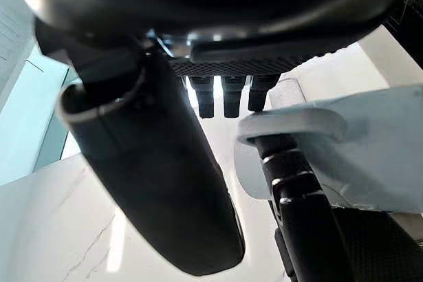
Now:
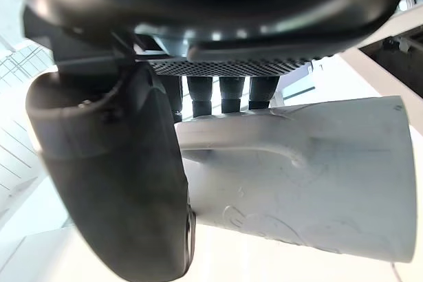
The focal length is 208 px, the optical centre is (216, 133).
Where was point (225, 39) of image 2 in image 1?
on the gripper
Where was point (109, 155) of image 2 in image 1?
on the gripper
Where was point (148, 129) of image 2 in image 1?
on the gripper
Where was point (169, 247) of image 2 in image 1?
on the gripper
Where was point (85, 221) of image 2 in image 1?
on the gripper
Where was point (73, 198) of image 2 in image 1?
on the gripper
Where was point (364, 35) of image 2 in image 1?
on the gripper
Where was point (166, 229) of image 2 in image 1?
on the gripper
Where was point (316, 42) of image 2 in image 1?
on the gripper
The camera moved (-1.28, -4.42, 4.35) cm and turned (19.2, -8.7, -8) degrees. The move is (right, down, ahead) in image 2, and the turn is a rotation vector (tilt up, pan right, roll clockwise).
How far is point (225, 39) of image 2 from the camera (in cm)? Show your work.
Same point in image 1: it moves with the camera, so can't triangulate
Estimated depth ~ 5.2 cm
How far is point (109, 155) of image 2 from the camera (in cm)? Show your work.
Same point in image 1: it moves with the camera, so can't triangulate
Estimated depth ~ 4.7 cm
